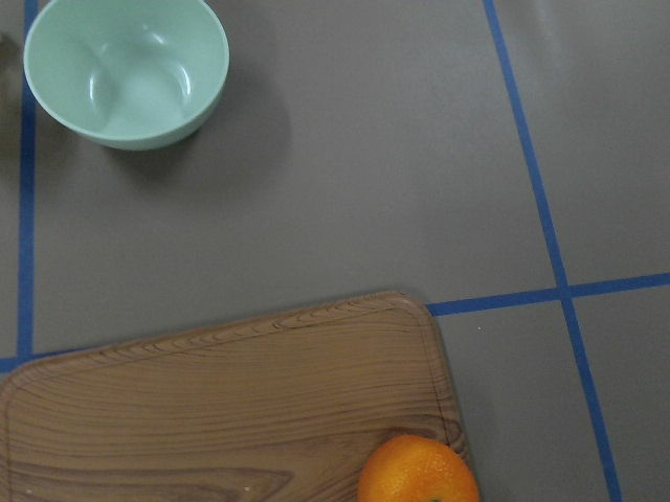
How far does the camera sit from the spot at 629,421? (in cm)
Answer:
37.1 cm
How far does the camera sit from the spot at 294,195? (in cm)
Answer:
38.7 cm
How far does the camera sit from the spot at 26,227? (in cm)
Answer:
35.3 cm
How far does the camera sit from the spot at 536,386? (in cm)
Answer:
37.0 cm
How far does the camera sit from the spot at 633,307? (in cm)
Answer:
39.6 cm
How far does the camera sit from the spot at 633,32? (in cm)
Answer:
47.7 cm
